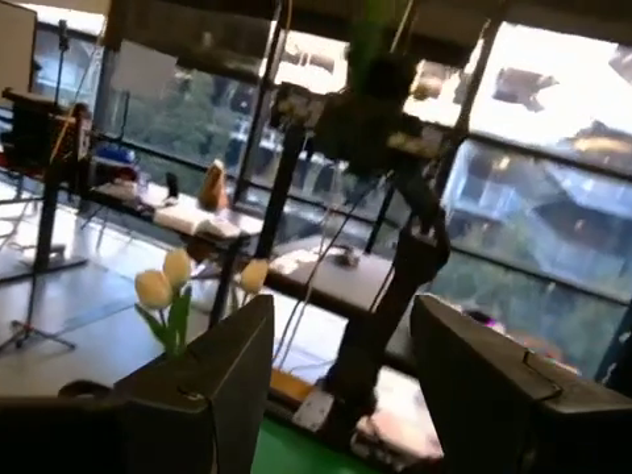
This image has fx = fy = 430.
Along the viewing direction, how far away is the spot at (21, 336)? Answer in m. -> 2.12 metres
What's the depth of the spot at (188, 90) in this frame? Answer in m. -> 3.58 metres
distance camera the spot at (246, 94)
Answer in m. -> 3.50 metres
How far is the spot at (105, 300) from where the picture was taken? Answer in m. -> 2.74 metres
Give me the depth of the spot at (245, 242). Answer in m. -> 2.42 metres
